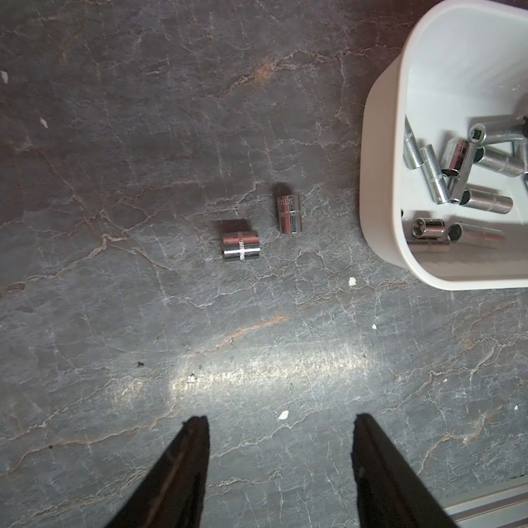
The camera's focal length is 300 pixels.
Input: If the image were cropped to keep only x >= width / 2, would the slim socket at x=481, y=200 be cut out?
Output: no
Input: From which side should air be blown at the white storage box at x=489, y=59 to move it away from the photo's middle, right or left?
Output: left
